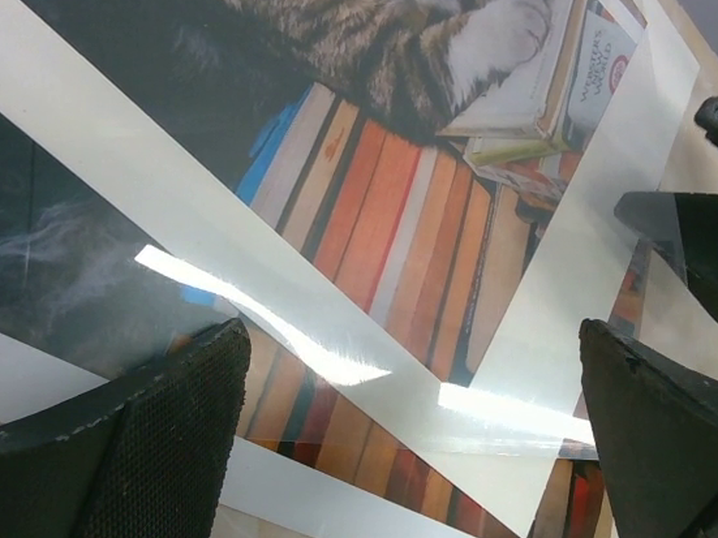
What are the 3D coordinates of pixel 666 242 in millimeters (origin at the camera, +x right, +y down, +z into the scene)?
(127, -11, 220)

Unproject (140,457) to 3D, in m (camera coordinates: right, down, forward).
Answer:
(-0.035, 0.031, 0.095)

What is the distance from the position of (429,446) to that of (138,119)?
0.429ft

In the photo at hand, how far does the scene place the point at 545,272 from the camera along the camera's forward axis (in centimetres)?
22.7

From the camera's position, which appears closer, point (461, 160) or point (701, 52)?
point (461, 160)

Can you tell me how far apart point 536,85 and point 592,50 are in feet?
0.18

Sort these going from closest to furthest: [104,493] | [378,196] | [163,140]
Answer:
1. [104,493]
2. [163,140]
3. [378,196]

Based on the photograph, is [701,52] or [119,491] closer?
[119,491]

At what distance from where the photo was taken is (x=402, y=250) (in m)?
0.19

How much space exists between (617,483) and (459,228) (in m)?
0.11

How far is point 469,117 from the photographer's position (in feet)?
0.72

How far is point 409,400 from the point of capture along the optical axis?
0.601 feet

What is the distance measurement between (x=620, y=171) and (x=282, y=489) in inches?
8.47

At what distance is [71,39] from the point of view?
0.15 m

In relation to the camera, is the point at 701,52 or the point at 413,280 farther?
the point at 701,52

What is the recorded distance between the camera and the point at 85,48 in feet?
0.50

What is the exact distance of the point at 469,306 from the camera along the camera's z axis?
203 millimetres

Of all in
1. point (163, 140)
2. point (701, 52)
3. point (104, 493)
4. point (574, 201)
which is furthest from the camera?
point (701, 52)

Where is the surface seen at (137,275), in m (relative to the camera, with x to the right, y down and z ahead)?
(-0.056, 0.002, 0.149)

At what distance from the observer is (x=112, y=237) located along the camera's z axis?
147 mm

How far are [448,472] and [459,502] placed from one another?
0.035 ft

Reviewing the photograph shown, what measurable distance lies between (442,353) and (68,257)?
0.12 m

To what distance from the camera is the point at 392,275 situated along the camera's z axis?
0.19m
